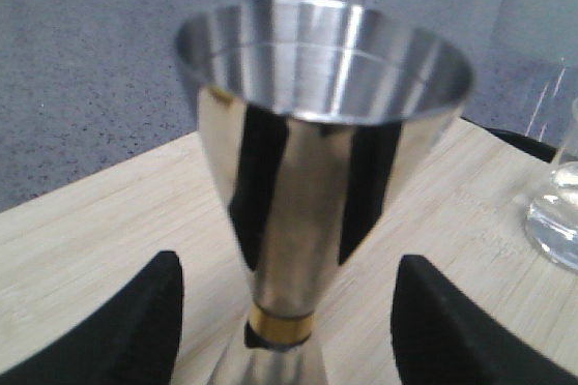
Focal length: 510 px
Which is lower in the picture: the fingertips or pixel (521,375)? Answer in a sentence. Pixel (521,375) is lower in the picture.
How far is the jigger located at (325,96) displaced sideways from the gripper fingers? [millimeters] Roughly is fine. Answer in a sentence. In the left-right direction, the jigger located at (325,96) is displaced from the claw by 7 millimetres to the right.
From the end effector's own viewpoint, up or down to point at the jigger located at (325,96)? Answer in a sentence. Judging by the wrist camera, the tool tip reaches alignment with the jigger located at (325,96) by moving up.
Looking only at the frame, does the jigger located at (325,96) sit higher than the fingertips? Yes.
